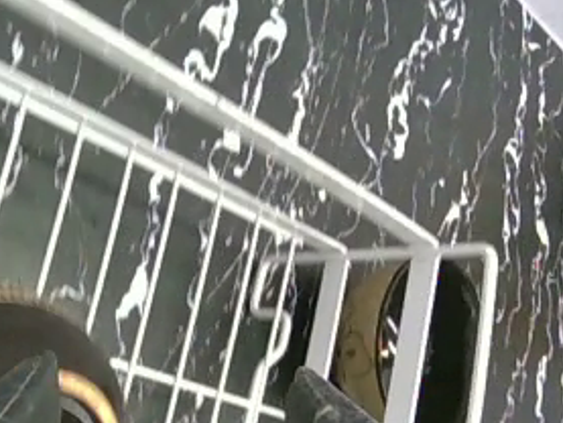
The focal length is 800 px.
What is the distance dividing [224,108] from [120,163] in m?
0.115

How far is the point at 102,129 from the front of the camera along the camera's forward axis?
1.016ft

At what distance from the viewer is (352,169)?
51.7cm

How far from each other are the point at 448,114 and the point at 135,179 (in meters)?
0.297

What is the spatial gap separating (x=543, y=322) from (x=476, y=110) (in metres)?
0.192

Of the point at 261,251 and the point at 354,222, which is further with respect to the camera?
the point at 354,222

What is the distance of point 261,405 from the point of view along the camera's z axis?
1.415 feet

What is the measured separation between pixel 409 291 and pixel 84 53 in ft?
0.613

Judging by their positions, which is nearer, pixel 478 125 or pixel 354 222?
pixel 354 222

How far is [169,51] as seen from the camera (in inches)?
16.18

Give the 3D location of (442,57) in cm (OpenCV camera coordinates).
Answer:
(11.5, -11.0, 60.9)

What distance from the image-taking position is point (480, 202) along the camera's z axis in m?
0.631

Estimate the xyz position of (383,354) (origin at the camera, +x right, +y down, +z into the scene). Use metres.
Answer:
(0.053, 0.076, 0.426)

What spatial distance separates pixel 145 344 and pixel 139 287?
0.092 ft

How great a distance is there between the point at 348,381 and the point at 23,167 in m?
0.211

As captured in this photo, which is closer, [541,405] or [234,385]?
[234,385]

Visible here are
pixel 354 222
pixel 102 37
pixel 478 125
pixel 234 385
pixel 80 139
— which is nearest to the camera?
pixel 102 37

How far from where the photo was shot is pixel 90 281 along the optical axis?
36.1cm

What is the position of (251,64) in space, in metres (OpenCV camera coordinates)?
(-0.018, -0.082, 0.456)

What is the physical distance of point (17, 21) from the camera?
345 mm

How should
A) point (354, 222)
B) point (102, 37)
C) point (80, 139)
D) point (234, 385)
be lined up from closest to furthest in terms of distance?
point (102, 37)
point (80, 139)
point (234, 385)
point (354, 222)

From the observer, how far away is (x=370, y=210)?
34.9 centimetres

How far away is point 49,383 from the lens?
130 mm
